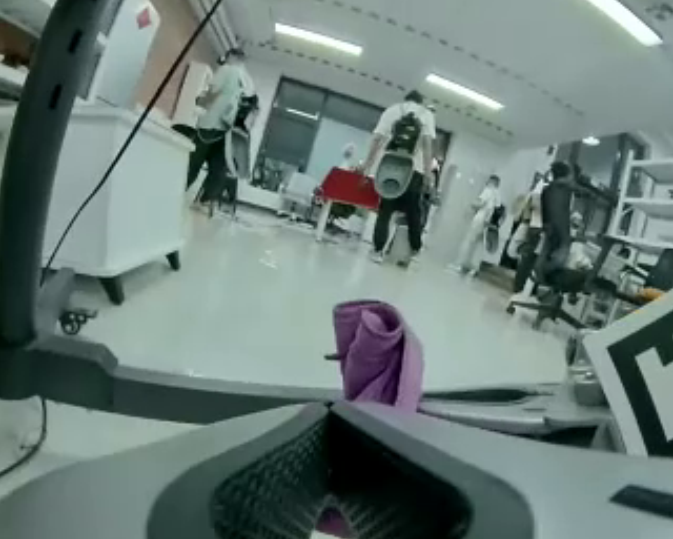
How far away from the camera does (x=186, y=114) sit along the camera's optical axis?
12.966ft

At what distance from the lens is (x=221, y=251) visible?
153.0cm

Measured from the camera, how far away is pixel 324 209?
3253 millimetres

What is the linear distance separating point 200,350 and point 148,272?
466mm

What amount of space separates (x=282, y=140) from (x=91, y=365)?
551.4 centimetres

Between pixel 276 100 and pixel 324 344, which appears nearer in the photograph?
pixel 324 344

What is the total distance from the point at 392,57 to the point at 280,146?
7.715 ft

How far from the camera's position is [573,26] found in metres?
2.264

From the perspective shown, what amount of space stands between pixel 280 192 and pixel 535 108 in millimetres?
4423

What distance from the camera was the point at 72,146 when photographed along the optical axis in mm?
531

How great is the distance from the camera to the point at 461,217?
539.2 centimetres

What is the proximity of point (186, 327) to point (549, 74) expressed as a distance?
15.677 ft

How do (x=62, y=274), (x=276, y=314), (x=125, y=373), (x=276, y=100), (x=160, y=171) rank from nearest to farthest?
1. (x=125, y=373)
2. (x=62, y=274)
3. (x=160, y=171)
4. (x=276, y=314)
5. (x=276, y=100)

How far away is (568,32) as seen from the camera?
2.373 meters

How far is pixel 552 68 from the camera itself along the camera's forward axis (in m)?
3.082

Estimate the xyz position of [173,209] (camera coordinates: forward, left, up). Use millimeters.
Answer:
(921, 516, 187)

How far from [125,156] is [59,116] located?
46.8cm

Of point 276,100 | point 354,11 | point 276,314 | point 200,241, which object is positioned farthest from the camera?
point 276,100

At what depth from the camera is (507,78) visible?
3.729 metres

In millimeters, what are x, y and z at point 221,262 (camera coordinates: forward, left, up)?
(1336, 501, 29)

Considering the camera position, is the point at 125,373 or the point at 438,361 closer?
the point at 125,373

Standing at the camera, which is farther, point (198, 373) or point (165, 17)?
point (165, 17)

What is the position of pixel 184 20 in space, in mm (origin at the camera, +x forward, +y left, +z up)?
(3247, 2016, 3314)
